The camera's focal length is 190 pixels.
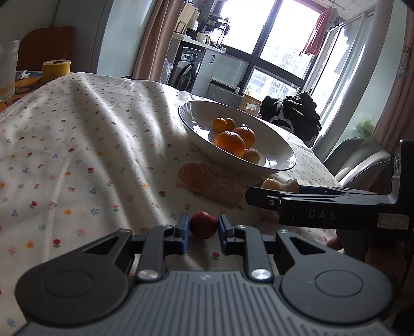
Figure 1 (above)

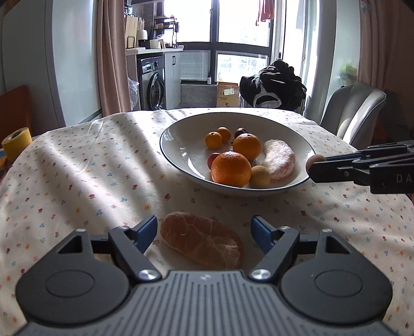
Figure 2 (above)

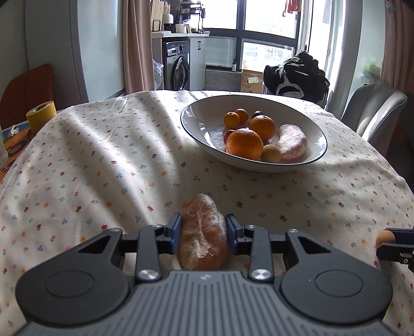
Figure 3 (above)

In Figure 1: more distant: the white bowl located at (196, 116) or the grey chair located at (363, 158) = The grey chair.
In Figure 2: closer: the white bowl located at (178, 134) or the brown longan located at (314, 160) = The brown longan.
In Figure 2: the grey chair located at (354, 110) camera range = 0.813 metres.
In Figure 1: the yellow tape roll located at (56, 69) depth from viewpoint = 0.304 metres.
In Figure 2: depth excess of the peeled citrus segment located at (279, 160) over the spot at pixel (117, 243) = 0.154 metres.
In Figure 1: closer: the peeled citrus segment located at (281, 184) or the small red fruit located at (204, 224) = The small red fruit.
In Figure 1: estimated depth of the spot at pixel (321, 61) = 1.761 metres.
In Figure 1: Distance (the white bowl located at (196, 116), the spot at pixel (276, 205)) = 0.225 metres.
